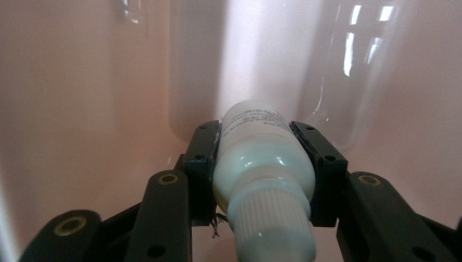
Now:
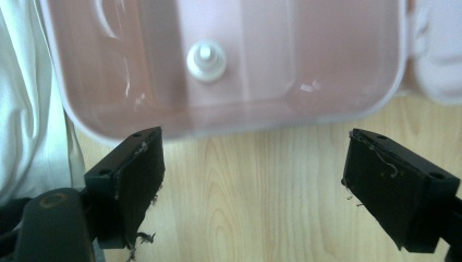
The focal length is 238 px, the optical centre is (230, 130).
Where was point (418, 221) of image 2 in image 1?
on the gripper
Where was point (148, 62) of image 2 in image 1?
[171, 80]
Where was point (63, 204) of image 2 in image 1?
on the gripper
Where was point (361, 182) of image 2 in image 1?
on the gripper
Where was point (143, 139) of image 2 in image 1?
on the gripper
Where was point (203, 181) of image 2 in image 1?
hidden
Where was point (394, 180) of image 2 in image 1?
on the gripper
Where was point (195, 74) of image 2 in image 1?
[228, 108]
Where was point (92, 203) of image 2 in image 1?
on the gripper
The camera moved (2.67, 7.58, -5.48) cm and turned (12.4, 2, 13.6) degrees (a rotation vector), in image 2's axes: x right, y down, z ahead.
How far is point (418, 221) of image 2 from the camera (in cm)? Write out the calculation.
Same point in image 1: it moves with the camera, so can't triangulate
Depth by eye ≈ 6.5 cm
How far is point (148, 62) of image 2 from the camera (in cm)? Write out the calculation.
Same point in image 1: (171, 80)
Lens distortion: small
Without the rotation = (171, 80) rotated by (-12.4, -2, -13.6) degrees = (159, 148)
Disparity in y = 148 − 62 = 86 px
Pixels from centre = 148 − 130 = 18 px
Depth = (focal length × move down − pixels from centre × move ahead) / disparity = (238 × 7.58 − 18 × (-5.48)) / 86 = (1804.04 − (-98.64)) / 86 = 1902.68 / 86 = 22.1 cm
